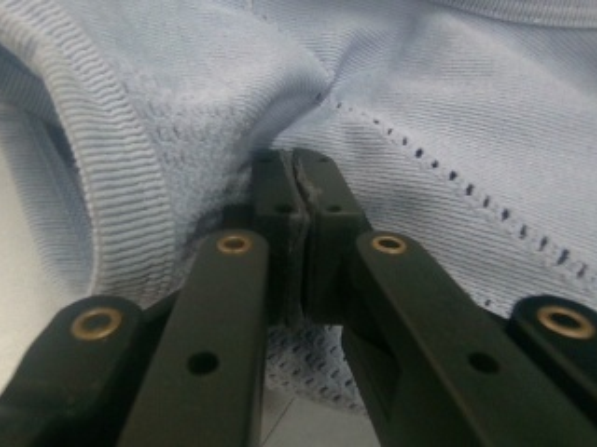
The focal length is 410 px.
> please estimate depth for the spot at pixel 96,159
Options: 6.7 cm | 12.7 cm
6.7 cm
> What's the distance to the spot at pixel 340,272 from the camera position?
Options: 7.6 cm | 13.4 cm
7.6 cm
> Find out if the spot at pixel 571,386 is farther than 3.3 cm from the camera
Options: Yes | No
Yes
